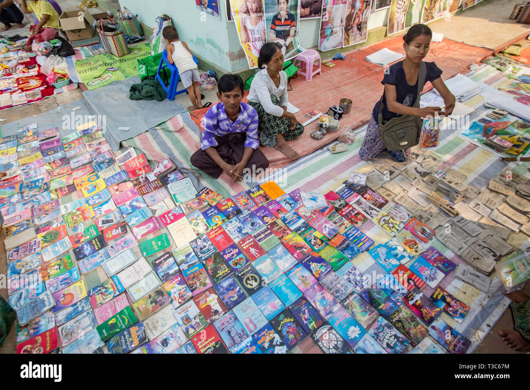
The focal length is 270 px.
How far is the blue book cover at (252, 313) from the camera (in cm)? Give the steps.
Endpoints: (240, 302), (259, 329)
Physical size ~ 23.5 cm
Size in pixels = sqrt((259 - 240)**2 + (329 - 302)**2) = 33 px
Depth = focal length * physical size / size in pixels = 270 * 23.5 / 33 = 192.3 cm
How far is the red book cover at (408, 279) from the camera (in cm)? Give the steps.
Endpoints: (395, 268), (421, 290)
Physical size ~ 26.4 cm
Size in pixels = sqrt((421 - 395)**2 + (290 - 268)**2) = 34 px
Depth = focal length * physical size / size in pixels = 270 * 26.4 / 34 = 209.6 cm
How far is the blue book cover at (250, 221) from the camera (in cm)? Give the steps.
Endpoints: (242, 212), (258, 230)
Physical size ~ 22.8 cm
Size in pixels = sqrt((258 - 242)**2 + (230 - 212)**2) = 24 px
Depth = focal length * physical size / size in pixels = 270 * 22.8 / 24 = 256.5 cm
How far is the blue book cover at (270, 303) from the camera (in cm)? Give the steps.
Endpoints: (259, 290), (278, 314)
Physical size ~ 23.0 cm
Size in pixels = sqrt((278 - 259)**2 + (314 - 290)**2) = 31 px
Depth = focal length * physical size / size in pixels = 270 * 23.0 / 31 = 200.3 cm
